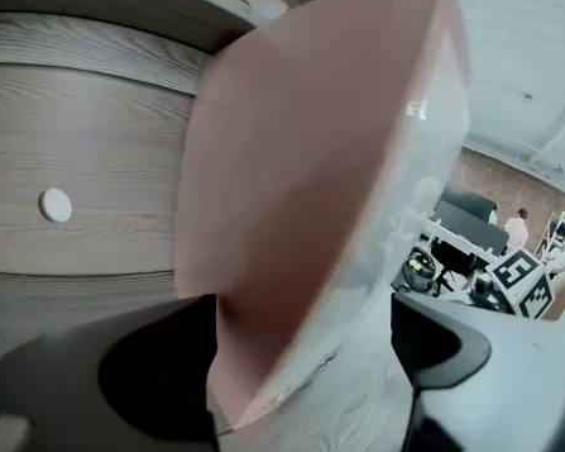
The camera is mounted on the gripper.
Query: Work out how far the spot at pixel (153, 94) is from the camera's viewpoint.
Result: It's 0.174 metres away.
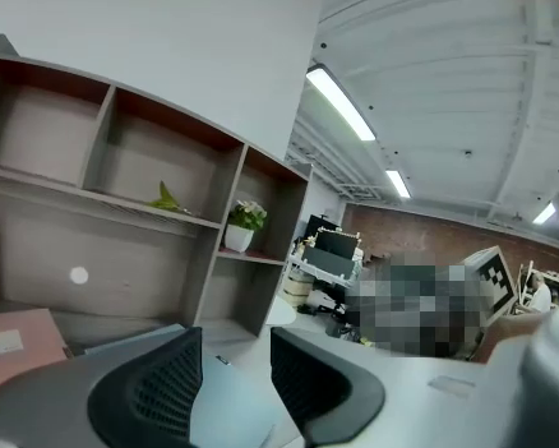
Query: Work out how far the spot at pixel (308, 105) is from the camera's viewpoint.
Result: It's 2.509 metres away.
